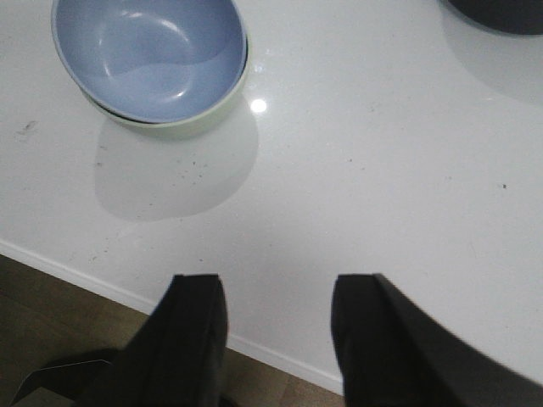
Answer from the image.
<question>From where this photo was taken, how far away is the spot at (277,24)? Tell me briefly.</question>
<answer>From the viewpoint of this photo, the spot at (277,24) is 0.401m away.</answer>
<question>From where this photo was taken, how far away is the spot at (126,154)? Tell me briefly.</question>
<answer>From the viewpoint of this photo, the spot at (126,154) is 0.352m away.</answer>
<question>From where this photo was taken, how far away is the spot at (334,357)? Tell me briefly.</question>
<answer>From the viewpoint of this photo, the spot at (334,357) is 0.294m away.</answer>
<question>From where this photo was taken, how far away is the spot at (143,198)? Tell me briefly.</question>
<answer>From the viewpoint of this photo, the spot at (143,198) is 0.337m away.</answer>
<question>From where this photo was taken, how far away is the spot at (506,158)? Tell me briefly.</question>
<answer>From the viewpoint of this photo, the spot at (506,158) is 0.349m away.</answer>
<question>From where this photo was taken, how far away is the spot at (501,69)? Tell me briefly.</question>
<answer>From the viewpoint of this photo, the spot at (501,69) is 0.381m away.</answer>
